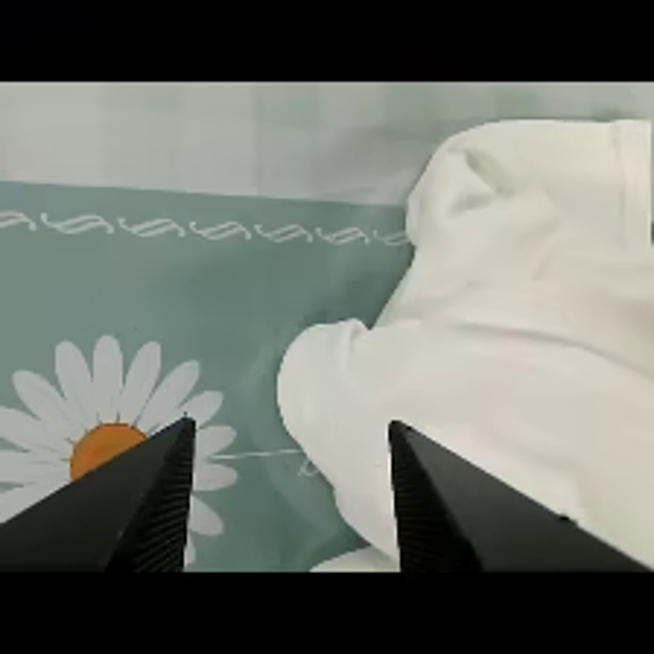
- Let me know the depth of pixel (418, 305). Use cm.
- 39.8cm.
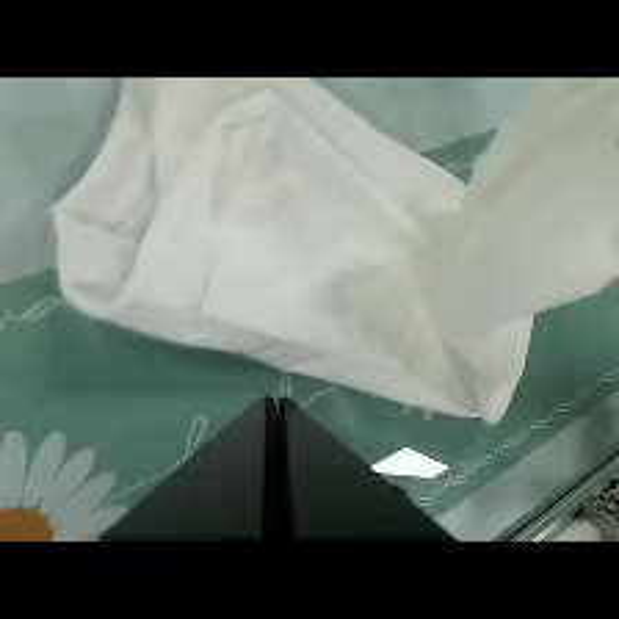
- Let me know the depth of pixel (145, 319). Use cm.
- 38.0cm.
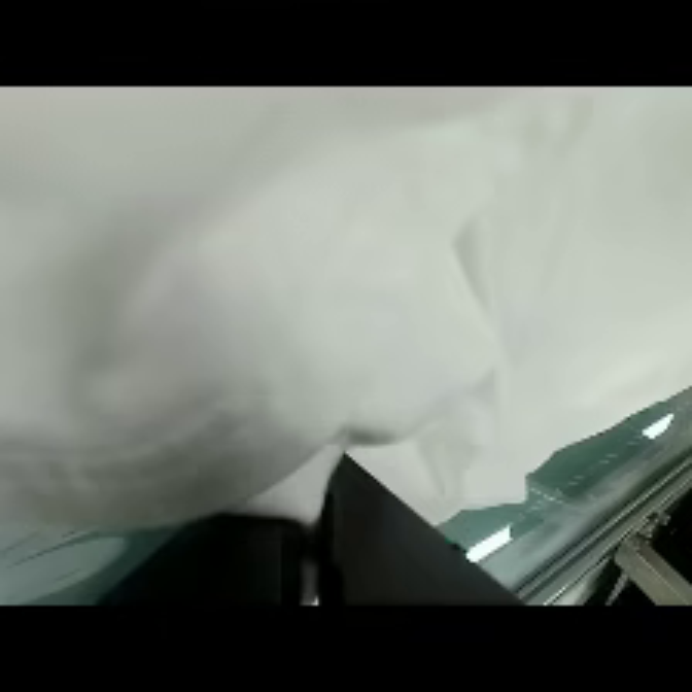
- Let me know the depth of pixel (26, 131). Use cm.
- 12.1cm.
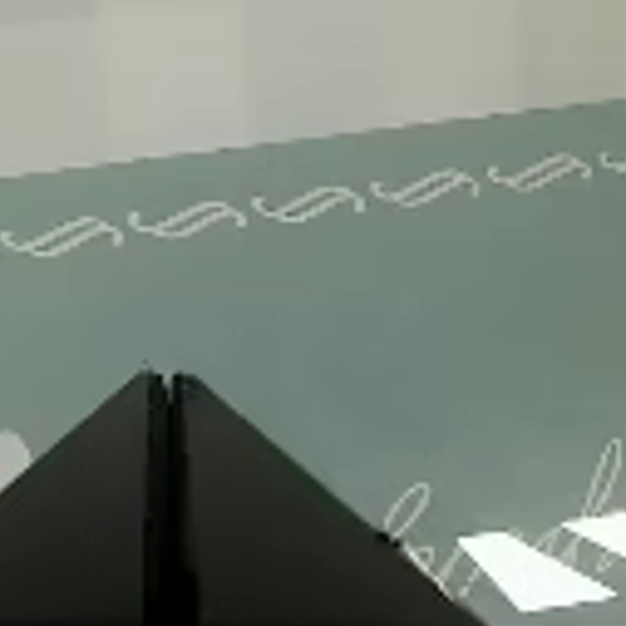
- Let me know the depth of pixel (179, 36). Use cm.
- 31.3cm.
